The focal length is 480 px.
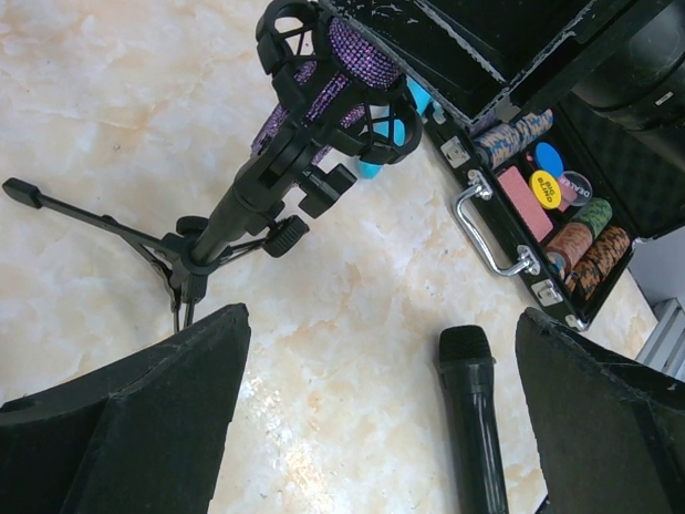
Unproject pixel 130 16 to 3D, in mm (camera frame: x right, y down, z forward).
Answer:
(-168, -192, 391)

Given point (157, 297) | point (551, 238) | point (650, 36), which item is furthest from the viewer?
point (551, 238)

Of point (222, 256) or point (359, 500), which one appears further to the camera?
point (359, 500)

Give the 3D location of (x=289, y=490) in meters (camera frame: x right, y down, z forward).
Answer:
(-0.036, 0.160, 0.330)

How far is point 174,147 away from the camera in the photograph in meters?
0.373

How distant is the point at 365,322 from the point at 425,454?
120 mm

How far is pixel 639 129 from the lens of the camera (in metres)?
0.215

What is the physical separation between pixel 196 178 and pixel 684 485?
36.1cm

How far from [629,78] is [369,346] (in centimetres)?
27.6

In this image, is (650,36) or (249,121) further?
(249,121)

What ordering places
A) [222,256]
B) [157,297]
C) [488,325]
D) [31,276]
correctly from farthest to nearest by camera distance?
[488,325], [157,297], [31,276], [222,256]

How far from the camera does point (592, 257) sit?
55.0 cm

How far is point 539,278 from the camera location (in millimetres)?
500

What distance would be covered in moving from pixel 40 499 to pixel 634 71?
228mm

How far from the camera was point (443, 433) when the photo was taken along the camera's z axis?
1.338ft

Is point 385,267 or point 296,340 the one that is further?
point 385,267

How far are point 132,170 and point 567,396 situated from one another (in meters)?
0.331

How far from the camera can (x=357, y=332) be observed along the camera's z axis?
399 millimetres

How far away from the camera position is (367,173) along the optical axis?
17.67 inches

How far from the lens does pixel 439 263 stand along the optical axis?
0.474m

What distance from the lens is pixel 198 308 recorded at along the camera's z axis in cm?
34.0

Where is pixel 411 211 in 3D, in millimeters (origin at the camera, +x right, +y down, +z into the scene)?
(69, -46, 477)

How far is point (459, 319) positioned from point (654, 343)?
35.9cm
